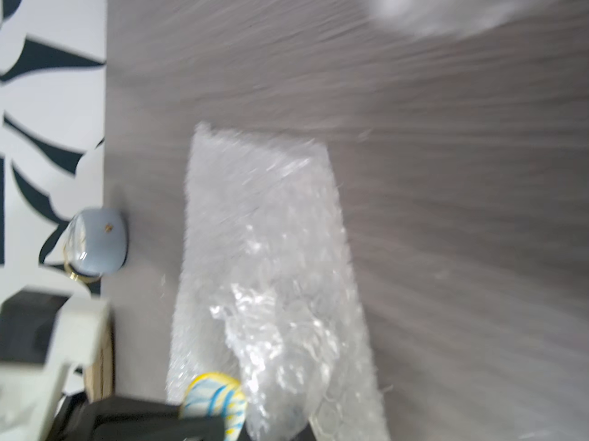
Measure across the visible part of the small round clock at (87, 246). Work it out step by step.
Physical size: about 8.6 cm
Edge pixels: (63, 246), (128, 246)
Apparent size = 128 - 63 = 65 px
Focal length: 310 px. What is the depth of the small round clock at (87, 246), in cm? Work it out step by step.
Depth = focal length * physical size / apparent size = 310 * 8.6 / 65 = 41.0 cm
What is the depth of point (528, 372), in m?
0.115
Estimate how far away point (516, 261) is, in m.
0.117
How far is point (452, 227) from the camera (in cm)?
13.2
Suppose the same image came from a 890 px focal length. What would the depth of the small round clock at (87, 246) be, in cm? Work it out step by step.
Depth = focal length * physical size / apparent size = 890 * 8.6 / 65 = 117.8 cm
